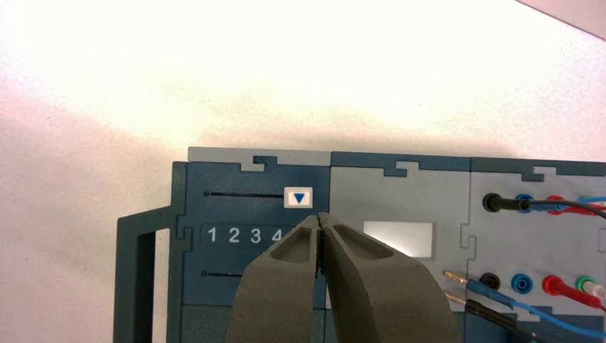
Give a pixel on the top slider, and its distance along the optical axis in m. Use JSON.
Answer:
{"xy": [298, 198], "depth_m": 0.212}

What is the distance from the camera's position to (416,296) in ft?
0.23

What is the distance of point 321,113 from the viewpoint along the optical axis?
0.996 feet

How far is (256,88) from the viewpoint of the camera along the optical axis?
0.994 ft

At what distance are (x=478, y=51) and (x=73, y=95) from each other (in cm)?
41.0

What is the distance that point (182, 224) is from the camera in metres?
0.21

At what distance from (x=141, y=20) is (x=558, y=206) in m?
0.39

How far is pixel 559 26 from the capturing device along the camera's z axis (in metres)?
0.31

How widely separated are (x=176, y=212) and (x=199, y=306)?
0.224 ft

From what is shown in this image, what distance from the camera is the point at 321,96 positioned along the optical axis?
304 mm

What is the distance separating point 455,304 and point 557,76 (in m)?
0.26

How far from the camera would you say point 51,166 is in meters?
0.30

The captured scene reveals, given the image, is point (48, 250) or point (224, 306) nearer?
point (224, 306)

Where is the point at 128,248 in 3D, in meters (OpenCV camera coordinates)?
(-0.122, 0.056, 0.213)

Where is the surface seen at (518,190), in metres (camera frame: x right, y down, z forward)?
(0.156, 0.015, 0.217)

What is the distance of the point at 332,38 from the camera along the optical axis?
11.98 inches

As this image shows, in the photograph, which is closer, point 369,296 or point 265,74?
point 369,296

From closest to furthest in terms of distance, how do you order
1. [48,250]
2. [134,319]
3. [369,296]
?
[369,296]
[134,319]
[48,250]
